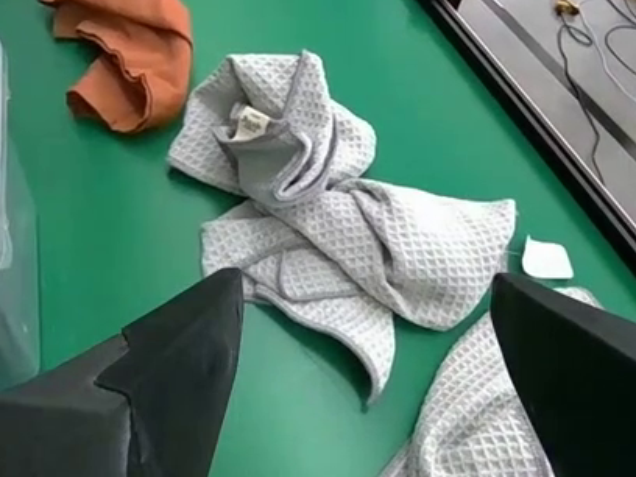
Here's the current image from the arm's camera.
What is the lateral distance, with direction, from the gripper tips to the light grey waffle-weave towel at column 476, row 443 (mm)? 80 millimeters right
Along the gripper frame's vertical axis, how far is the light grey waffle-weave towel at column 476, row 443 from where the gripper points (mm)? 185 millimeters down
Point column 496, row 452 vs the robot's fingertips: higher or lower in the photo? lower
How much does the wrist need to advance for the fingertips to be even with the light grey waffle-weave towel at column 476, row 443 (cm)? ~13.7 centimeters
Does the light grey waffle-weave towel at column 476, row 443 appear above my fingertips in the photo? no
